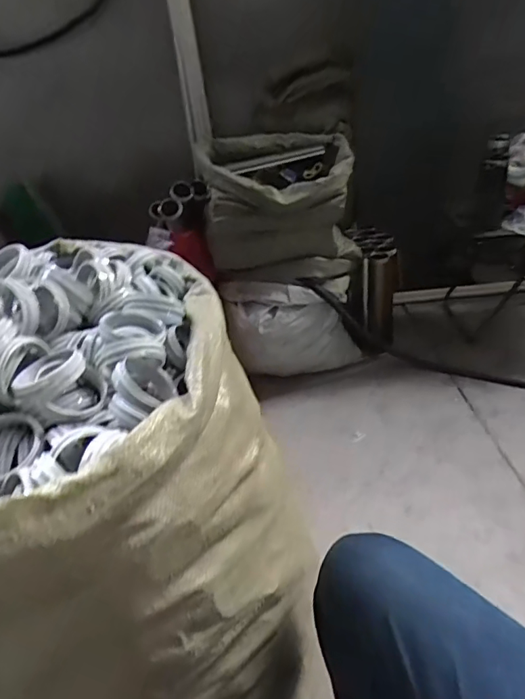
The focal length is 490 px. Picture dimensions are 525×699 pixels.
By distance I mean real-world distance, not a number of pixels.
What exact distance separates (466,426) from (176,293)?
99.8 centimetres

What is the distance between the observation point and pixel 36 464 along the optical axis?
35.7 centimetres

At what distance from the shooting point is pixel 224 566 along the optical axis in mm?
466

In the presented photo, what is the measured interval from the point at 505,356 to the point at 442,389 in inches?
11.58

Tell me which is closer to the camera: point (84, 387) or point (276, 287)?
point (84, 387)

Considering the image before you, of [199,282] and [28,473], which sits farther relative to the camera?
[199,282]

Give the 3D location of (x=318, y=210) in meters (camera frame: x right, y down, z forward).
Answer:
(0.155, -0.382, 1.356)

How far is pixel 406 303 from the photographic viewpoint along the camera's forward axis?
185.4cm

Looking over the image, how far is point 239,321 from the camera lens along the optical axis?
1.483 meters

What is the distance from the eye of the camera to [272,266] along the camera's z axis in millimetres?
1454

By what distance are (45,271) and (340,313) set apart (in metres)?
1.169

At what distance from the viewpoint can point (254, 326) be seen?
4.852 feet

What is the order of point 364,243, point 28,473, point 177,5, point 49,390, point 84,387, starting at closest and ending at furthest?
point 28,473 < point 49,390 < point 84,387 < point 364,243 < point 177,5

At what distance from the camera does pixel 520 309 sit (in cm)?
173.6

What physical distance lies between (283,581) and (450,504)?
677mm

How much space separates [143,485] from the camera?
35.7 centimetres

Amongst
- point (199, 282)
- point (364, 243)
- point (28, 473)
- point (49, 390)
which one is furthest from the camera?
point (364, 243)

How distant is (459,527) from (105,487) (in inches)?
35.85

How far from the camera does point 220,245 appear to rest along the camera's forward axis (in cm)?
143.2

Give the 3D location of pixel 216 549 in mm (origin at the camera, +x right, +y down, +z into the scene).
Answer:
(-43, 186, 460)

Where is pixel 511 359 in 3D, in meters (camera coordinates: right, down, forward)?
(0.752, 0.032, 1.491)

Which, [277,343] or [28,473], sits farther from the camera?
[277,343]

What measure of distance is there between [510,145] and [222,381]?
1257 millimetres
